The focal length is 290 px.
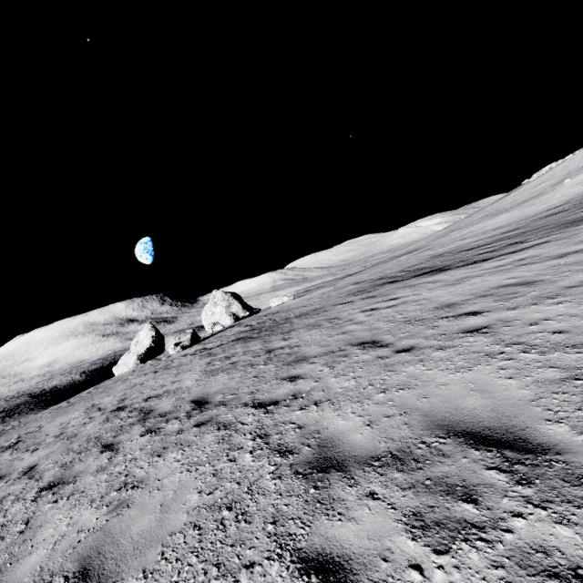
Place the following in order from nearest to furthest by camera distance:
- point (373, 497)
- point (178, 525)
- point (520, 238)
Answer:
point (373, 497), point (178, 525), point (520, 238)

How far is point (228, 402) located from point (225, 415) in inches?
26.6

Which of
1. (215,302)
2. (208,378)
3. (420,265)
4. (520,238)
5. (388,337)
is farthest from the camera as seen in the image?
(215,302)

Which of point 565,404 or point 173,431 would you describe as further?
point 173,431

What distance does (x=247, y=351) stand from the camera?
422 inches

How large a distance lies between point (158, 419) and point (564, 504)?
274 inches

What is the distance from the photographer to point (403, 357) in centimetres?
535

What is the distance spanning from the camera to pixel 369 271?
27.3 m

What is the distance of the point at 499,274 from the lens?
8.70m

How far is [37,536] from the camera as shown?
3828 mm

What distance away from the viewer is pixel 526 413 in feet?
10.0

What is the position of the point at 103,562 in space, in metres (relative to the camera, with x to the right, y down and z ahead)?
(-1.93, 2.78, 2.99)

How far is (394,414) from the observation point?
379 centimetres

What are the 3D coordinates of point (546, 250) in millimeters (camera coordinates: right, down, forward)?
(8223, -1309, 9414)

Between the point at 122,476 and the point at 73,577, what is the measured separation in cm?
171

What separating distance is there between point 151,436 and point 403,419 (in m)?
4.86

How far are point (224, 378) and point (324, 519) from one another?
5893 millimetres

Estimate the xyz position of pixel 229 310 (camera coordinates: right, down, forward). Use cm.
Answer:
(-876, 262, 4091)

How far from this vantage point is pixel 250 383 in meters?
6.82

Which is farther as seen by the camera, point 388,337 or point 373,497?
point 388,337

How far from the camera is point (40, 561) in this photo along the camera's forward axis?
334 cm

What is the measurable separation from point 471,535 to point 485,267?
10283 millimetres

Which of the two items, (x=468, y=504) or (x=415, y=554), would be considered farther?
(x=468, y=504)
